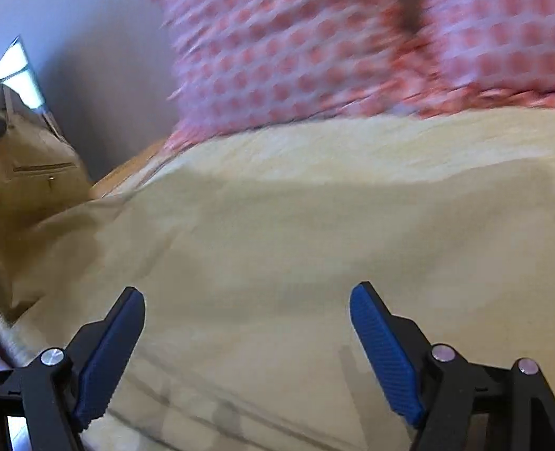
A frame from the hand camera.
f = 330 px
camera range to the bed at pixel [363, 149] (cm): 32.0
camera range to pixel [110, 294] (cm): 24.6
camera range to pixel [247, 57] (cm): 45.9
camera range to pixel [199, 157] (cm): 49.3
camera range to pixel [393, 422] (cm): 10.8
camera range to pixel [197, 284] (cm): 22.6
